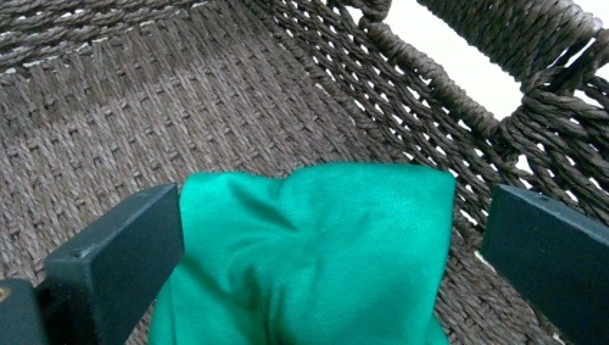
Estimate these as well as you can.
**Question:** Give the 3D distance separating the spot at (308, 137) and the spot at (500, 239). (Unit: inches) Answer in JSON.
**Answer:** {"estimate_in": 5.6}

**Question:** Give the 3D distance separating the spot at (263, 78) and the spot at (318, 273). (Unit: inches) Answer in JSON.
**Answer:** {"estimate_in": 6.2}

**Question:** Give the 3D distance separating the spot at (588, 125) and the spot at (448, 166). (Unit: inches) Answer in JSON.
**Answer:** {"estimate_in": 2.8}

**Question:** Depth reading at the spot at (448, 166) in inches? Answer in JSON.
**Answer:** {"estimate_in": 7.0}

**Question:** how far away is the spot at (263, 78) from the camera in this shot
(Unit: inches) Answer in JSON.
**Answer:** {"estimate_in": 9.1}

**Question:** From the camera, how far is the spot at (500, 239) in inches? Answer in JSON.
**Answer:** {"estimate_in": 3.4}

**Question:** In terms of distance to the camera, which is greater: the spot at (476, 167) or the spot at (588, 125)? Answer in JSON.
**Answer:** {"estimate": "spot at (476, 167)"}

